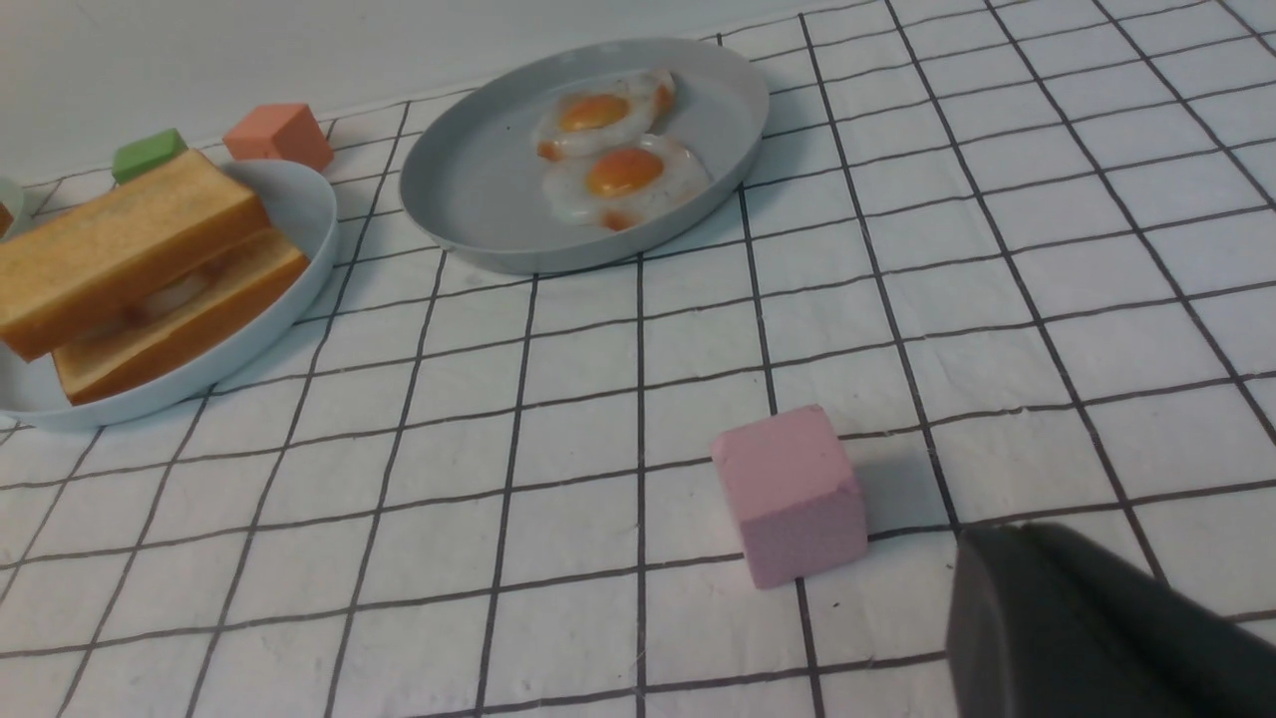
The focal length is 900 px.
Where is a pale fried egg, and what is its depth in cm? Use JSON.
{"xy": [618, 187], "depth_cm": 42.6}
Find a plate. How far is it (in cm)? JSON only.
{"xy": [476, 205], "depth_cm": 45.4}
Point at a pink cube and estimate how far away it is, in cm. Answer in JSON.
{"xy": [795, 500], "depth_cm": 24.9}
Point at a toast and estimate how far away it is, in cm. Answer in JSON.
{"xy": [179, 322], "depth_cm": 40.3}
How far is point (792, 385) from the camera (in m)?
0.326
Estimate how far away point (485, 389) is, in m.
0.361
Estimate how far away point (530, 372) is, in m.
0.362
